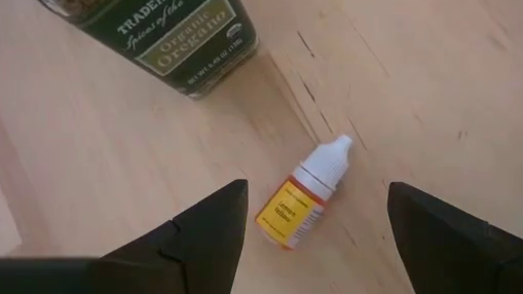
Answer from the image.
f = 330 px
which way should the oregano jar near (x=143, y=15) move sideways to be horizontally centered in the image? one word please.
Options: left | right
right
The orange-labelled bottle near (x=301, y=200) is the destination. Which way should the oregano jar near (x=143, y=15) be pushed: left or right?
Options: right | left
right
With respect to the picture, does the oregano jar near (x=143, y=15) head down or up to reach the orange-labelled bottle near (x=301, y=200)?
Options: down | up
down
